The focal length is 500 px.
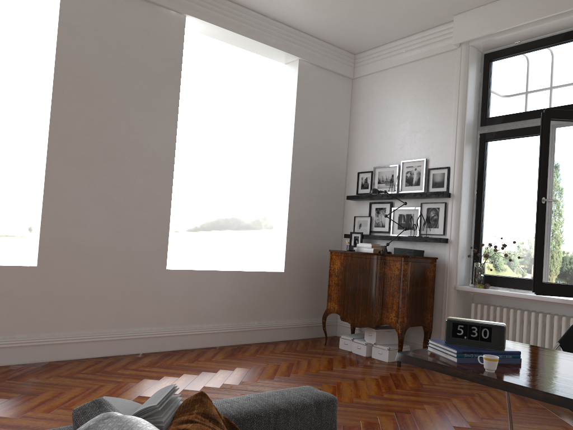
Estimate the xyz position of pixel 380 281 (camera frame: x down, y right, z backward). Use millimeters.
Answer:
(625, 1062, -5589)

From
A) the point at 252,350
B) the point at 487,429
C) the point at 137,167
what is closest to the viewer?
the point at 487,429

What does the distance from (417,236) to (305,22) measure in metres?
2.98

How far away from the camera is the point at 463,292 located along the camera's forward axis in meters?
5.66

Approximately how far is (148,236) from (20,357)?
1.61 metres

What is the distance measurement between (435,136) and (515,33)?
135 cm

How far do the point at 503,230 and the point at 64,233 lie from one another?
15.0ft

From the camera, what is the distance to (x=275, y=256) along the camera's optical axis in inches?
257

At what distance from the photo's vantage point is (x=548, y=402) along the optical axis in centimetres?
185

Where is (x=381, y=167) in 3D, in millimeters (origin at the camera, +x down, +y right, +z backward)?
(-771, 1247, -6521)

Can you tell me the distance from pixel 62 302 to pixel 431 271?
153 inches

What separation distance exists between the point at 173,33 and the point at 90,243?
2.40 metres

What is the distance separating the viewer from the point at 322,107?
6.75 m

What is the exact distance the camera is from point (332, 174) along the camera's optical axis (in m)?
6.89

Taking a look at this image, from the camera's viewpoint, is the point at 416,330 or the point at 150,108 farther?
the point at 416,330

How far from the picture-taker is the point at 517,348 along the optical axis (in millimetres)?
2755

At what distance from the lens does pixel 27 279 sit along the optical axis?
4483mm

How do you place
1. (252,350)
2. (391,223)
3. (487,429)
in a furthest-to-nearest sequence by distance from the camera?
(391,223) → (252,350) → (487,429)

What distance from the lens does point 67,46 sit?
4.67 meters

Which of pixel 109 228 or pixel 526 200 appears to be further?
pixel 526 200

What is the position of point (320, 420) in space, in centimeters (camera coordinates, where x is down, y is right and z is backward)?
(76, 13, -193)

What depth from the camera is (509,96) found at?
5.57m
